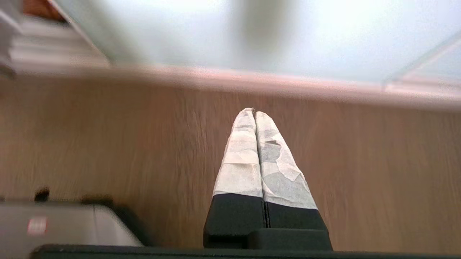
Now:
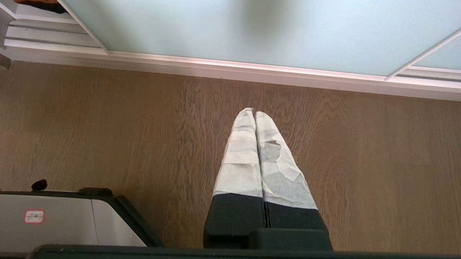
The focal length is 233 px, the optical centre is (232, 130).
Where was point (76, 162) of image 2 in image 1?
[77, 170]
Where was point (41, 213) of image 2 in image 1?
[44, 221]
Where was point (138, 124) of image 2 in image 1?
[139, 132]
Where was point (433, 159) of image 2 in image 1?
[431, 165]
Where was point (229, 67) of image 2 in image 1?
[229, 76]
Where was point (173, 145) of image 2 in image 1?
[174, 152]
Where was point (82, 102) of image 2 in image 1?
[84, 110]
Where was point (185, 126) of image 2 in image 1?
[185, 134]
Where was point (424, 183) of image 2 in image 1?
[423, 189]
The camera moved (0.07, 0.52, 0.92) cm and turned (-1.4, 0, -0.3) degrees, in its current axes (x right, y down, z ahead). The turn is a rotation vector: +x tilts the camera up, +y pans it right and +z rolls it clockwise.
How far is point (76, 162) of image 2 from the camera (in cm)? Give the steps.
In image 1: (77, 170)
Lens distortion: small
With the camera's turn undone = (77, 170) rotated by (1.4, 0, 0.3) degrees = (77, 163)
Shift in x = 77 - 76 = 1 px, too small to triangulate
Depth by eye ≈ 66.0 cm
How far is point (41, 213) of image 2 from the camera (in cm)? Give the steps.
In image 1: (44, 221)
Lens distortion: small
With the camera's turn undone = (44, 221) rotated by (1.4, 0, 0.3) degrees = (45, 214)
Shift in x = 45 - 41 = 4 px, too small to triangulate
Depth by eye ≈ 39.9 cm
